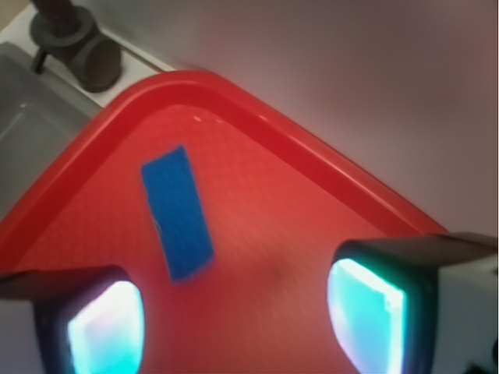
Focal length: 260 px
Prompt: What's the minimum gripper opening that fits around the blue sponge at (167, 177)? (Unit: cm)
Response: 2.5 centimeters

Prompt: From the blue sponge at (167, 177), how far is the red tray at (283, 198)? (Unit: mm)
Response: 70 millimeters

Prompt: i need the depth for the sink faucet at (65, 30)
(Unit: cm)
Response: 14.0 centimeters

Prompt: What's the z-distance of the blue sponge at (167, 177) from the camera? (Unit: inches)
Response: 5.5 inches

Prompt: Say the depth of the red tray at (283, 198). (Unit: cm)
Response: 15.9 centimeters

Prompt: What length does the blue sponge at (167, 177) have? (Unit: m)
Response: 0.065 meters

